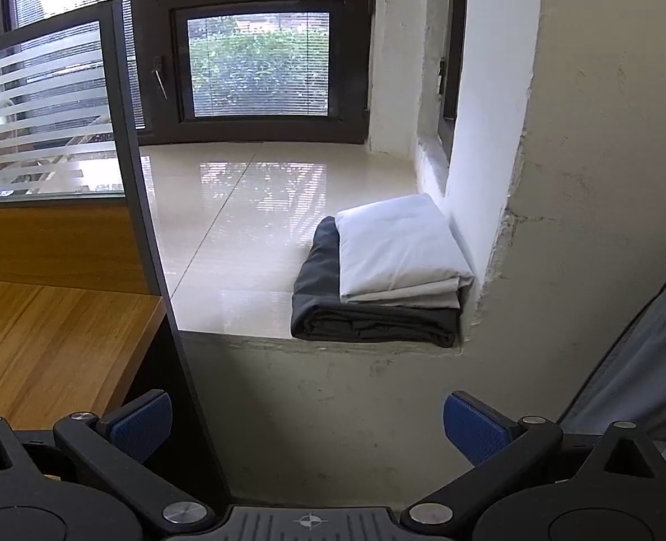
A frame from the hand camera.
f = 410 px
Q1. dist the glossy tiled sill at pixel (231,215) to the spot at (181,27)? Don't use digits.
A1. Seventy-three centimetres.

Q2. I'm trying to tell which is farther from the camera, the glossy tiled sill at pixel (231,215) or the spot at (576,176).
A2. The glossy tiled sill at pixel (231,215).

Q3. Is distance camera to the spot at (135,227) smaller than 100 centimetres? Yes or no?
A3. Yes.

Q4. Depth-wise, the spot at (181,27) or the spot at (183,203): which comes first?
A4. The spot at (183,203).

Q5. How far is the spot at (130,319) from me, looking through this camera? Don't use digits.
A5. Forty-seven centimetres.

